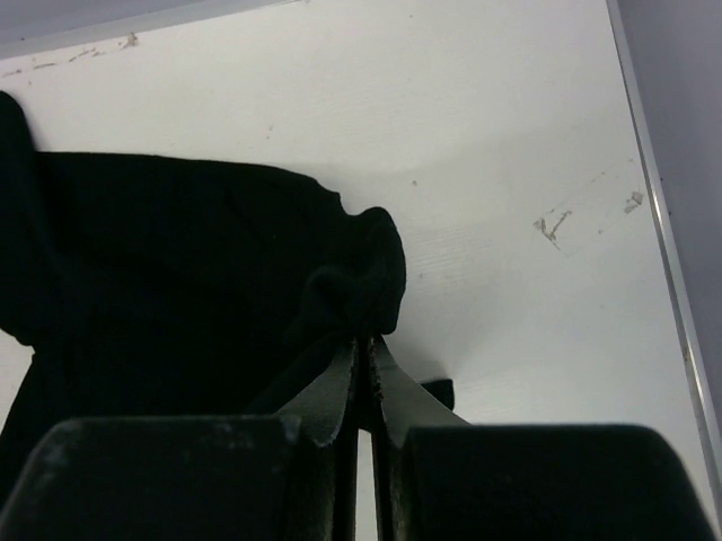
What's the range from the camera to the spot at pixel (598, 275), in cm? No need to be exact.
Judging by eye, the spot at pixel (598, 275) is 40cm from the camera.
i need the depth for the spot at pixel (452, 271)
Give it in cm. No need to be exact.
Along the camera's viewing axis, the spot at pixel (452, 271) is 40cm out.
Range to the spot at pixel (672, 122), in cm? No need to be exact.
The distance between the lens and the spot at pixel (672, 122) is 40cm.
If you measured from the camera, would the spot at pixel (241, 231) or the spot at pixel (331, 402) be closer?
In the comparison between the spot at pixel (241, 231) and the spot at pixel (331, 402), the closer to the camera is the spot at pixel (331, 402).
